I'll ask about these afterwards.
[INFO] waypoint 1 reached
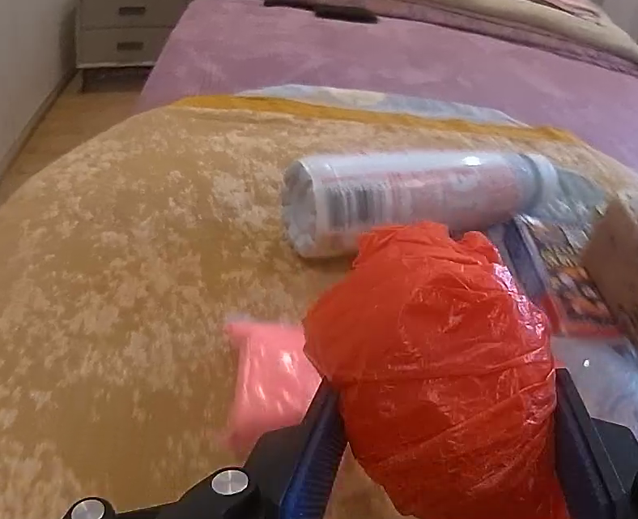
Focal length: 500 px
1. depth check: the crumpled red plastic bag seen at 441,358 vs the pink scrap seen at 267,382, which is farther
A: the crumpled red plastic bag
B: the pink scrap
B
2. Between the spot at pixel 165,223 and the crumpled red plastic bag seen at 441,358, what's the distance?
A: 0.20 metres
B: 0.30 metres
A
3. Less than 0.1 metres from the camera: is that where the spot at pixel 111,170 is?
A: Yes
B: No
B
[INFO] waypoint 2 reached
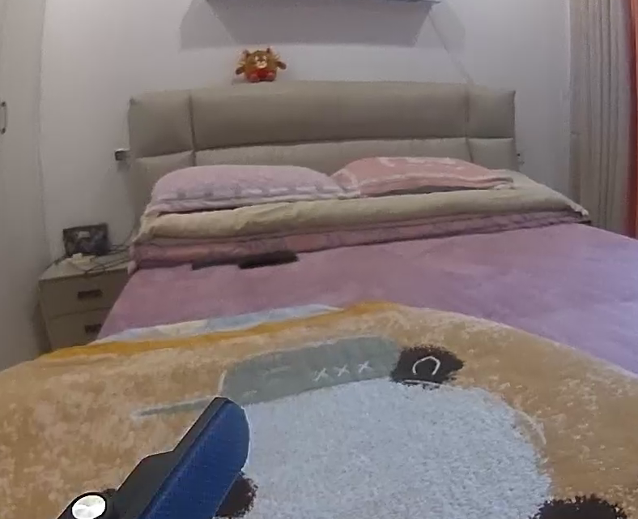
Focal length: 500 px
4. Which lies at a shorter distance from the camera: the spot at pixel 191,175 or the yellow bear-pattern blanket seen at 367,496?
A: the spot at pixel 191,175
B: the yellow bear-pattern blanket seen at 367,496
B
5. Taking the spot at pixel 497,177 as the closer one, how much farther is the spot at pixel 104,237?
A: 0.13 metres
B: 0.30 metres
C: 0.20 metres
B
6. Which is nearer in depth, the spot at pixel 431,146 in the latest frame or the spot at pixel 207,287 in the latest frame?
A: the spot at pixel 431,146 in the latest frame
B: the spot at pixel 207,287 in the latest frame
B
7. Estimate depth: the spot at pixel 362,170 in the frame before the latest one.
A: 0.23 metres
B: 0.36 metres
A
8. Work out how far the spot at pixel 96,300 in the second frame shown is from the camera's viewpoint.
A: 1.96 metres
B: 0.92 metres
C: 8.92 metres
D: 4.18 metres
A
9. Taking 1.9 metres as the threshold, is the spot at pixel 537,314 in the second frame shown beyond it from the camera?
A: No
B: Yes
A
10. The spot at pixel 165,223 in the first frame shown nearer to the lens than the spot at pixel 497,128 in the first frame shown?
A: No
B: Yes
B
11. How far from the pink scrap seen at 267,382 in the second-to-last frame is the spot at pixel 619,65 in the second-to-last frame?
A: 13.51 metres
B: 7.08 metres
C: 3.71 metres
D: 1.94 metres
D
